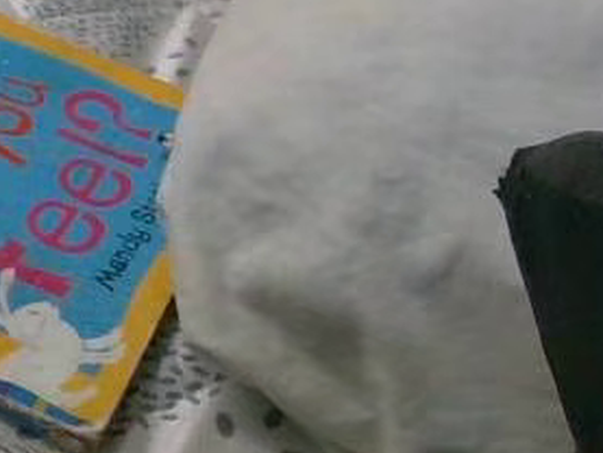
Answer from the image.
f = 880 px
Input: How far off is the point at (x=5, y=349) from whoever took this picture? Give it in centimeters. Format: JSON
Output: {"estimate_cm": 25.8}
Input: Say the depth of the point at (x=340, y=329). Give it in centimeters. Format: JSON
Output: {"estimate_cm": 24.1}
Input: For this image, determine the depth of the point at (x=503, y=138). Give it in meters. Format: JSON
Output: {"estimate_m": 0.223}
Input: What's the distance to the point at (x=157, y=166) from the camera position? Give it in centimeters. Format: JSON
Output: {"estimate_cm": 33.1}
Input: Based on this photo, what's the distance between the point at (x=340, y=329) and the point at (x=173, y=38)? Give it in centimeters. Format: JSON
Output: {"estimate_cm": 21.3}
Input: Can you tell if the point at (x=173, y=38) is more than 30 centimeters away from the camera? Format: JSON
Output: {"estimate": true}
